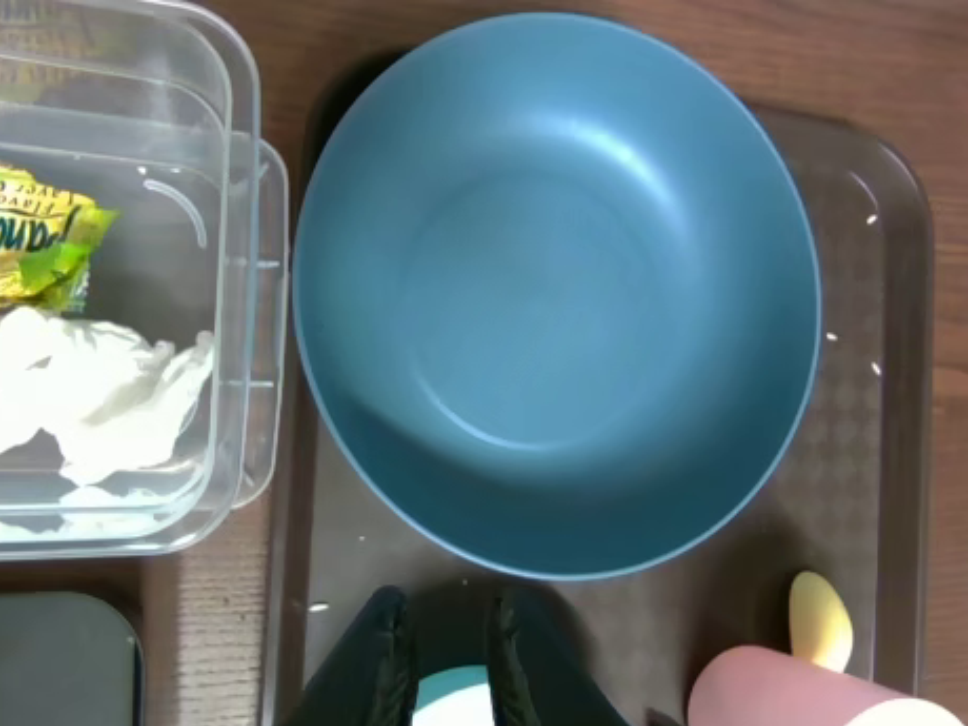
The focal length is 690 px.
Report fingertip-to-brown tray at pixel (834, 518) range. A rough figure will do. Answer: 30 cm
